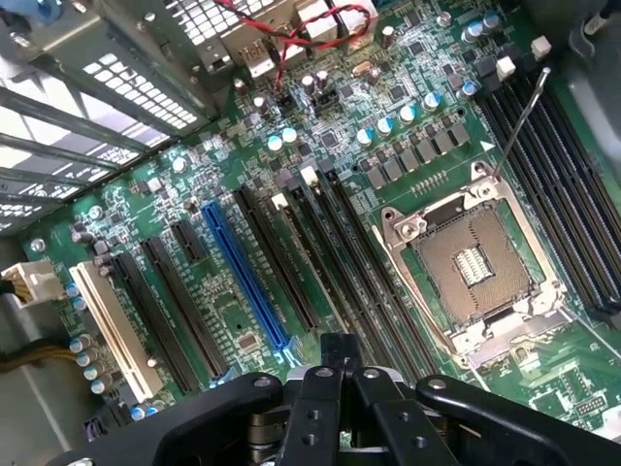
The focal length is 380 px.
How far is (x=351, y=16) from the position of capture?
185 millimetres

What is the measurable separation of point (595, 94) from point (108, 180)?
0.276 metres

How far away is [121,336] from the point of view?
215 mm

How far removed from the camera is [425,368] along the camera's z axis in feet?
0.711

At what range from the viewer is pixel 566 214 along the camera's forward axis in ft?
0.676

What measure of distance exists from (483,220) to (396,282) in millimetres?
59

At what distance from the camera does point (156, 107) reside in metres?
0.173

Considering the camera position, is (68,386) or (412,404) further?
(68,386)

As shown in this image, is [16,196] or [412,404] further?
[16,196]

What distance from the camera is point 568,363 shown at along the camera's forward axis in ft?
0.700

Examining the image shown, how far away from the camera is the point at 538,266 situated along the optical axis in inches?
8.37

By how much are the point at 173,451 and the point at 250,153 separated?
0.556 ft

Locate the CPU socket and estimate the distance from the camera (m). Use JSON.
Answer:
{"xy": [471, 262], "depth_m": 0.214}

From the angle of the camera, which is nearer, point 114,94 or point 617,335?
point 114,94

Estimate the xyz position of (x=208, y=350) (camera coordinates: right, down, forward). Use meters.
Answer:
(-0.058, 0.065, 0.217)

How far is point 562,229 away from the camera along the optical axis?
0.211m

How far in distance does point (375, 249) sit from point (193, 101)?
12.2cm

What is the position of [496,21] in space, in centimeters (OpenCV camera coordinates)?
(10.0, -11.5, 20.2)
